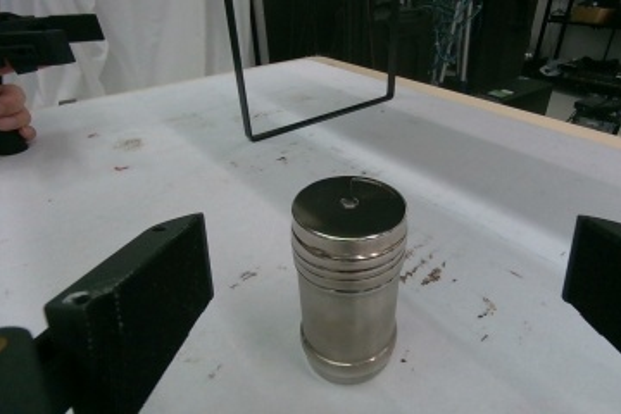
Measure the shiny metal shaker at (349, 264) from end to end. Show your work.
Physical size ~ 8.4 cm
Opposite edges: (349, 176), (349, 382)
Apparent size = 382 - 176 = 206 px
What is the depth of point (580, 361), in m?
0.17
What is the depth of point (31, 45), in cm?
26.8
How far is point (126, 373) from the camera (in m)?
0.06
